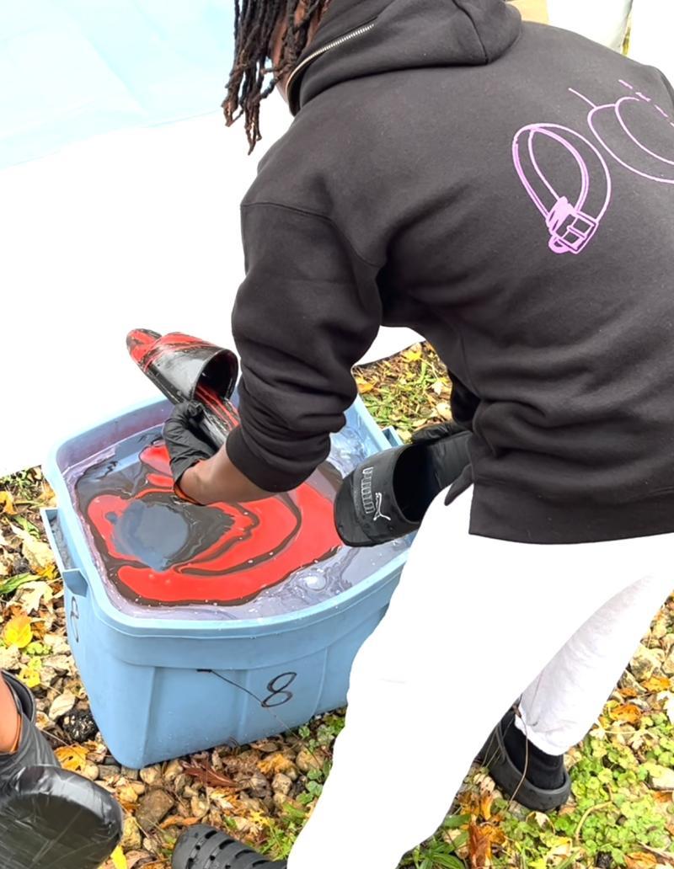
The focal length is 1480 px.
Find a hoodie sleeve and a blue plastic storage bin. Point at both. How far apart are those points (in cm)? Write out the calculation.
Hoodie sleeve: at (296, 343), depth: about 199.6 cm
Blue plastic storage bin: at (205, 655), depth: about 244.9 cm
Gap across the image: about 51.6 cm
Depth gap = 244.9 - 199.6 = 45.3 cm
Distance = sqrt(gap across the image^2 + depth gap^2) = sqrt(51.6^2 + 45.3^2) = 68.7 cm
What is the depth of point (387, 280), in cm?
195.8
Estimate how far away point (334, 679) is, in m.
2.687
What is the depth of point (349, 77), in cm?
188.8
